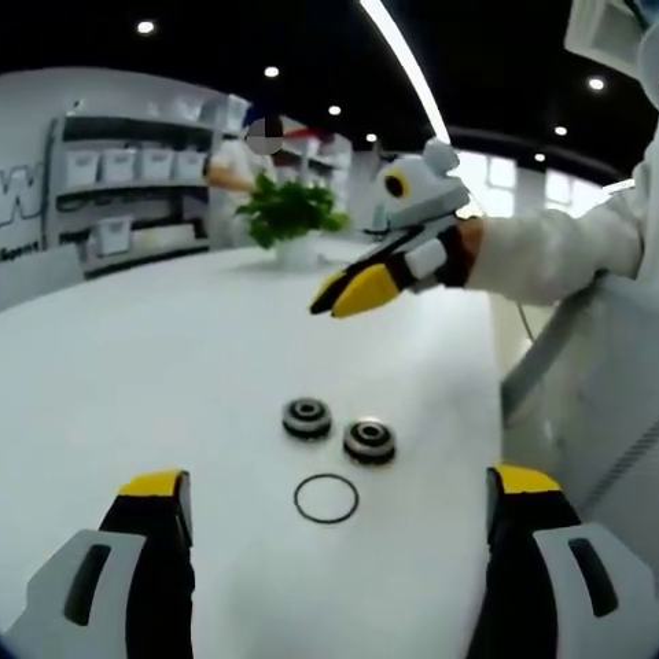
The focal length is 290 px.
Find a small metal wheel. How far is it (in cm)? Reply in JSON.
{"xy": [305, 415], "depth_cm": 23.3}
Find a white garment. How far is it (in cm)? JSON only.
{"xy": [542, 246], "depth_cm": 22.9}
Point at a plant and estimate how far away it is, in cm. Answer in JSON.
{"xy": [283, 212], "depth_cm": 79.7}
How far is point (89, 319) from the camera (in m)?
0.439
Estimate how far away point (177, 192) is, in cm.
231.6
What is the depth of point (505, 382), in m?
0.334
